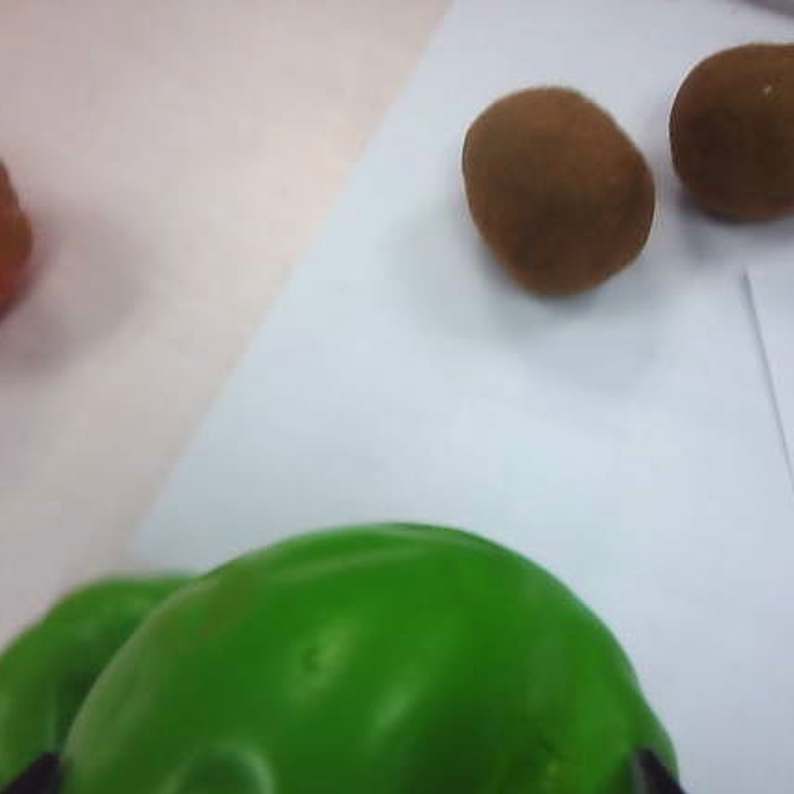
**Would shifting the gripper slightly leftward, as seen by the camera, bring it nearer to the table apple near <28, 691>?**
Yes.

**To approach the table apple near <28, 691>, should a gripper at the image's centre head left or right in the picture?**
Left.

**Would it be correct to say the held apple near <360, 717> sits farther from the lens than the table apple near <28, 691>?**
No.

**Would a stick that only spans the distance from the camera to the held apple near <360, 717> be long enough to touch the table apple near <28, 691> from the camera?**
No.

